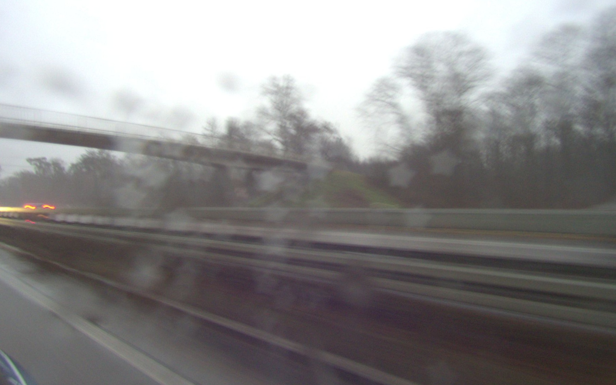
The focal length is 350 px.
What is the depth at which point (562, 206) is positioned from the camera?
290 centimetres

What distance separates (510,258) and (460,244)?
51 centimetres

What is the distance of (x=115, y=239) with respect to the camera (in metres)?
7.88

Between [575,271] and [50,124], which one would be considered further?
[50,124]

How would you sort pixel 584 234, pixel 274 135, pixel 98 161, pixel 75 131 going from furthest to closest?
pixel 274 135, pixel 75 131, pixel 98 161, pixel 584 234

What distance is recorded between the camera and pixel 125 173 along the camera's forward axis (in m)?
3.63

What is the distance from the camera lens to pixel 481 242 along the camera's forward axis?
3568mm

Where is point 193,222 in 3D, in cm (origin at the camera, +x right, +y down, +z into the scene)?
(-215, 54, 649)

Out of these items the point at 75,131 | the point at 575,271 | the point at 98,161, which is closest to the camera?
the point at 575,271

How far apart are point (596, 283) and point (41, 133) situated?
967 inches

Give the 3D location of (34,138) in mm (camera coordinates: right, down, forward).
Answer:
(-15781, -3025, 19802)

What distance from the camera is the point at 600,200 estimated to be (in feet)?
9.13

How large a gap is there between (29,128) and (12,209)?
5415 millimetres

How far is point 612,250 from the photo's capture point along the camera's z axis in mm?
2968

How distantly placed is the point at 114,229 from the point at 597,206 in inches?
374

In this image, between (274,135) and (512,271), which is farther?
(274,135)

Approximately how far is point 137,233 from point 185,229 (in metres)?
1.36

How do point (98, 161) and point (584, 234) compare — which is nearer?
point (584, 234)

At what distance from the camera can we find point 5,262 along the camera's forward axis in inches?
350

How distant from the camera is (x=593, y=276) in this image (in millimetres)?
2963

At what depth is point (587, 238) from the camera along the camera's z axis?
279cm

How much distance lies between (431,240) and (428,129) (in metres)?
38.0

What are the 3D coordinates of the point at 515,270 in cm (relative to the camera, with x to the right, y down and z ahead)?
(196, 72, 338)
